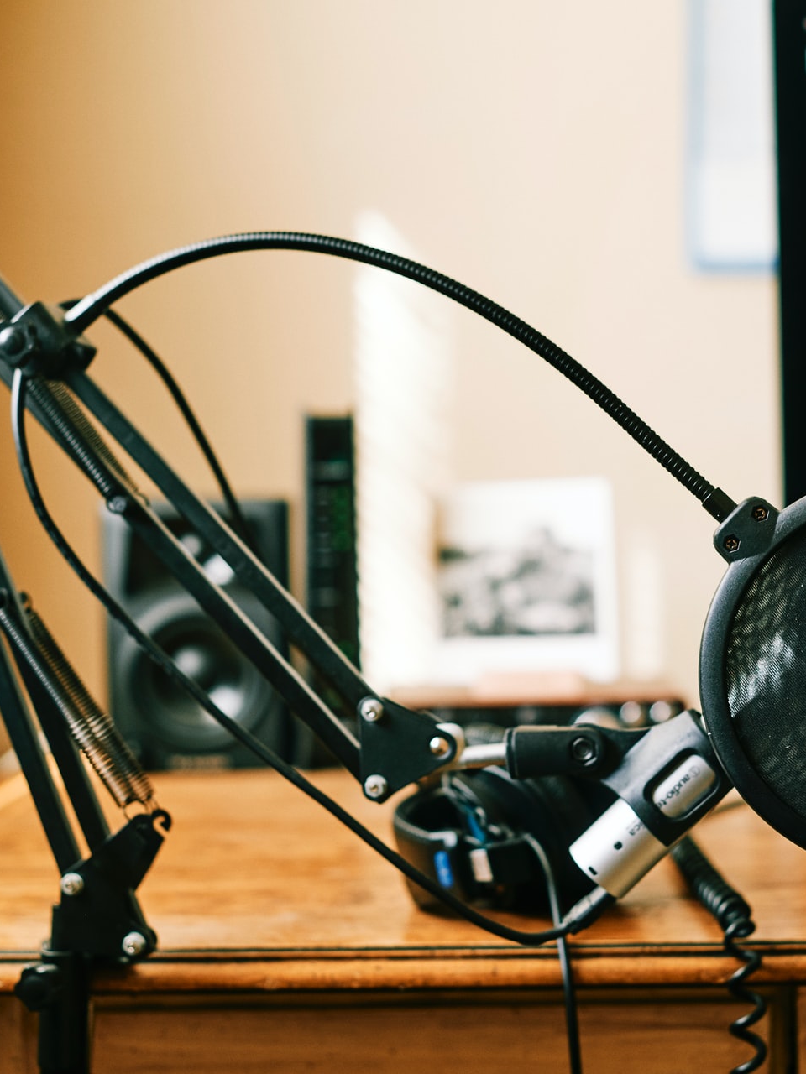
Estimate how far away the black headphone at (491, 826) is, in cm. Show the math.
Opposite edges: (395, 807), (587, 827)
Actual span across the view ≈ 11.1 cm
Span in the image = √((587 − 395)² + (827 − 807)²) = 193 px
Focal length ≈ 960 px
Distance = focal length × actual span ÷ span in the image = 960 × 11.1 ÷ 193 = 55.2 cm
